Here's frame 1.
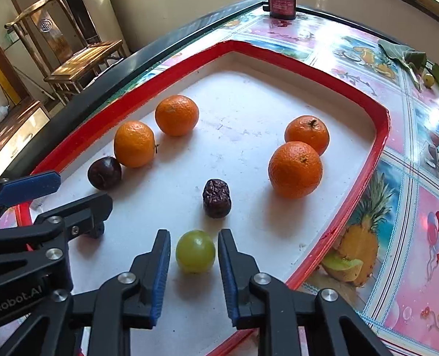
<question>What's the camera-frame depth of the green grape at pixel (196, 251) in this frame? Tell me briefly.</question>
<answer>109mm, roughly.</answer>
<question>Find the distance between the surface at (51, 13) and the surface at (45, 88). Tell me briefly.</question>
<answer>Just about 674mm.</answer>
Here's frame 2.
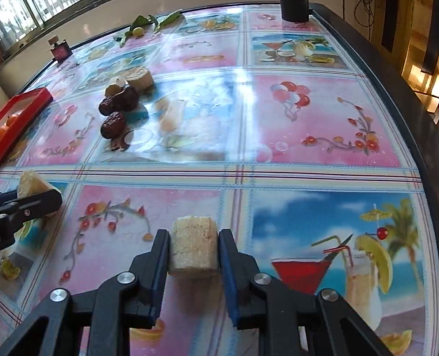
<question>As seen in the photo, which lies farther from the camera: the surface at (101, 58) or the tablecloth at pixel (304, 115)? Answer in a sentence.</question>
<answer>The surface at (101, 58) is the more distant one.</answer>
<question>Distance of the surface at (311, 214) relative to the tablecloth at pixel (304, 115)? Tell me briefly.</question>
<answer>Best guess: 90mm.</answer>
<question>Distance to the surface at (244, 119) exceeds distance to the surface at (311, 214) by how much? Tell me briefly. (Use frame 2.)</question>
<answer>About 55mm.</answer>
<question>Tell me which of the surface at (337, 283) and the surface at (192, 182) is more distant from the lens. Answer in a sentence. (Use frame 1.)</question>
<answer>The surface at (192, 182) is further away.</answer>
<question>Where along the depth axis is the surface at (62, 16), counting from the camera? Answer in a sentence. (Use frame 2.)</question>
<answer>I'd estimate 942mm.</answer>
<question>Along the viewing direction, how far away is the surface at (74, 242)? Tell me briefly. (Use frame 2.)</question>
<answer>Roughly 134mm.</answer>
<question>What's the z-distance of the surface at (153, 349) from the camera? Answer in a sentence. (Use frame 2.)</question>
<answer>It's roughly 87mm from the lens.</answer>
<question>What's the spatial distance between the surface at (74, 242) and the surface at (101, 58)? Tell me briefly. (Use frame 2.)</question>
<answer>About 386mm, straight-line.</answer>
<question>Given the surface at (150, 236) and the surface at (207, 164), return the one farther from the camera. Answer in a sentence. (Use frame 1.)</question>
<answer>The surface at (207, 164) is deeper.</answer>
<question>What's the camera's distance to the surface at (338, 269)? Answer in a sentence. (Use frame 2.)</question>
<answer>The camera is 103mm from the surface at (338, 269).</answer>
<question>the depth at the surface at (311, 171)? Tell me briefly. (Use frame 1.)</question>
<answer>Somewhere near 122mm.</answer>
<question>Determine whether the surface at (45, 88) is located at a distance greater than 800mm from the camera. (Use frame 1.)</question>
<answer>yep</answer>
